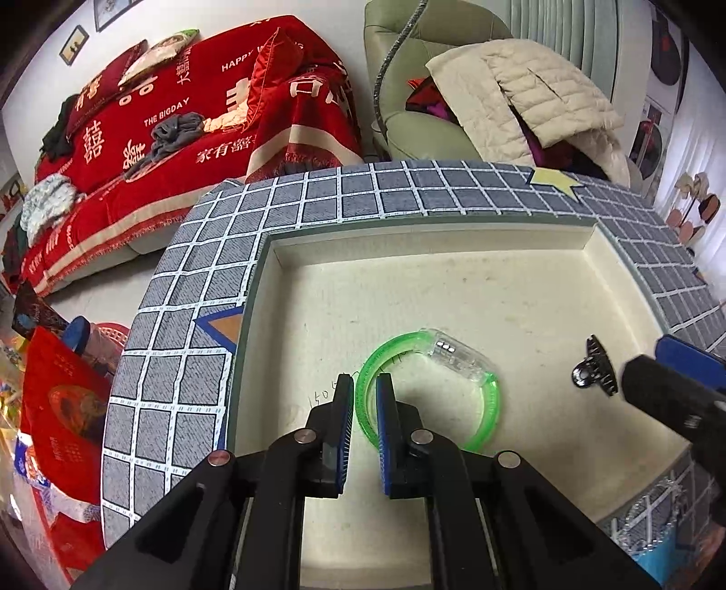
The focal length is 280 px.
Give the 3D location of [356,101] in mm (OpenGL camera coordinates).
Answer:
(-50, 1086, -1160)

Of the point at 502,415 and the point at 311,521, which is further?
the point at 502,415

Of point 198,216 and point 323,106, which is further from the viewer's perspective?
point 323,106

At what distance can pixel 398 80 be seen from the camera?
0.75 metres

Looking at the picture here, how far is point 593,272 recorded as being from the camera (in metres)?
0.20

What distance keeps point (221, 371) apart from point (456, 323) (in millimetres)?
158

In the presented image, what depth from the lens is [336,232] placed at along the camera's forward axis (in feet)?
0.63

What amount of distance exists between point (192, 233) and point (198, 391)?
0.19 metres

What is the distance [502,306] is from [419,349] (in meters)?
0.07

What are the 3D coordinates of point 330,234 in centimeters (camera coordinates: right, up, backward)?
(-2.5, 5.4, -19.4)

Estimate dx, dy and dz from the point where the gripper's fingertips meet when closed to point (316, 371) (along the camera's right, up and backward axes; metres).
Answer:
(-0.029, -0.001, -0.030)

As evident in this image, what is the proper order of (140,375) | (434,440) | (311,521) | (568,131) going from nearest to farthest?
(434,440) < (311,521) < (140,375) < (568,131)

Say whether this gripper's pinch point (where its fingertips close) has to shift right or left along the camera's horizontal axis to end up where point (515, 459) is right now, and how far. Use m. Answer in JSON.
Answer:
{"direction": "right", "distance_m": 0.043}

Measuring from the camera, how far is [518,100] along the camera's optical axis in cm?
40.0

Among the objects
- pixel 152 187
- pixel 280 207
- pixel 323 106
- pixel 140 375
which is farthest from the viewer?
pixel 152 187

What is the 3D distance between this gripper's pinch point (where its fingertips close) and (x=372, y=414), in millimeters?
22

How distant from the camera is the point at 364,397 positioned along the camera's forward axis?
14.5cm

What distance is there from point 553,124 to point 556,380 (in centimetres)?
55.1

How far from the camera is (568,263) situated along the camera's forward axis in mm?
201

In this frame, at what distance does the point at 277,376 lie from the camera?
158 millimetres

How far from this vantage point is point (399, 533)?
4.12 inches

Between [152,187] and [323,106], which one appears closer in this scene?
[323,106]

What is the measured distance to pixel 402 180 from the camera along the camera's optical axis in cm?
28.6

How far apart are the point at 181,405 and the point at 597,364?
10.80 inches

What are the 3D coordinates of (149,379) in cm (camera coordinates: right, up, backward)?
(-16.2, -5.2, -16.0)

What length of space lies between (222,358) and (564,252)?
29.9 centimetres

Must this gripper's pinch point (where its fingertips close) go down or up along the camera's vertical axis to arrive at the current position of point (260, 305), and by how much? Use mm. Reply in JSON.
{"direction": "up", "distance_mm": 38}
